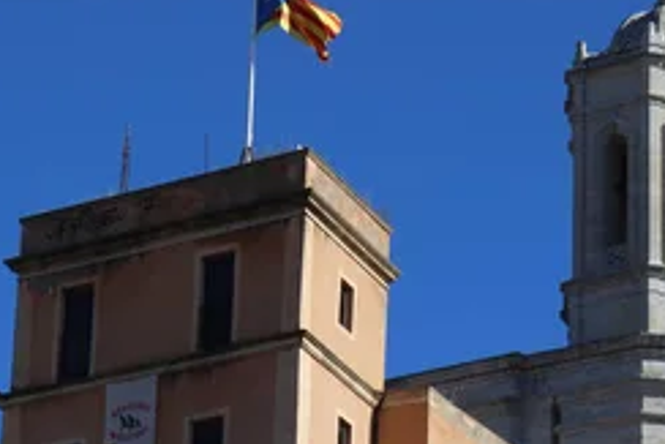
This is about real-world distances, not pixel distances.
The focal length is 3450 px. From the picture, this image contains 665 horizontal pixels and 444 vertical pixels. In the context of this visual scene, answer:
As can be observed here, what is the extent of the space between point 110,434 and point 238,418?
2569 mm

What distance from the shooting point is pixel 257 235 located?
194ft

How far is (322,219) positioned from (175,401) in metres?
4.01

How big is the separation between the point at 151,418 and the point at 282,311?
9.49 ft

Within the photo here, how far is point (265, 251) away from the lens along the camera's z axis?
58.7m

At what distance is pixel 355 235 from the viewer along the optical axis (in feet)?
197

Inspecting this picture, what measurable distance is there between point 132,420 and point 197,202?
13.1ft

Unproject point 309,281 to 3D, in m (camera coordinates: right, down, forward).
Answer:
(-0.39, 1.01, 58.30)

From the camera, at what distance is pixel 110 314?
6014cm

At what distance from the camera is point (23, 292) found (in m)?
61.4

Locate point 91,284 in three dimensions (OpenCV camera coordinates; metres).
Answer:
(-4.23, 1.10, 60.63)

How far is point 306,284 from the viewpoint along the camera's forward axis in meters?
58.2

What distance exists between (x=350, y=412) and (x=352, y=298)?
227 cm

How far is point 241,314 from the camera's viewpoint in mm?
58522

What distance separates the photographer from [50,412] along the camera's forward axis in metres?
60.1

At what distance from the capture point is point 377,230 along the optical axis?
201 feet

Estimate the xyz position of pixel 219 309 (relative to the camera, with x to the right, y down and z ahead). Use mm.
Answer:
(-1928, 1486, 58895)

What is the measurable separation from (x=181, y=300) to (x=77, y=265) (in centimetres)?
256
